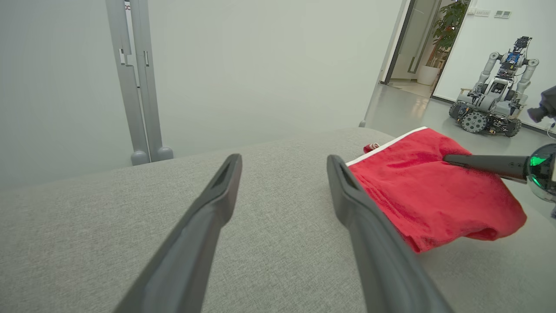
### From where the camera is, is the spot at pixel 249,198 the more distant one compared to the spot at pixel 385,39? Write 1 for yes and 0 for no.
0

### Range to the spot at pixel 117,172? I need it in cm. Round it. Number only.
32

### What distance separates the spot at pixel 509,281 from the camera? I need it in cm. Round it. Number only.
24

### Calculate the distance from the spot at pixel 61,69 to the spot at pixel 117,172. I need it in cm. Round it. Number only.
32

